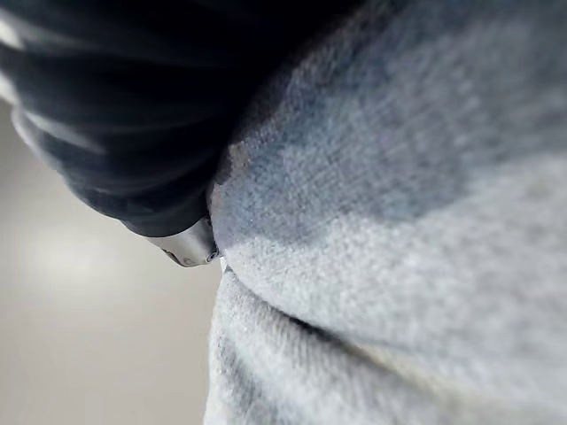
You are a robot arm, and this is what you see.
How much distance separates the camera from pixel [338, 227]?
53 mm

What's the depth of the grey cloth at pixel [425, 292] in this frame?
43 mm

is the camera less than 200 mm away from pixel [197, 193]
Yes

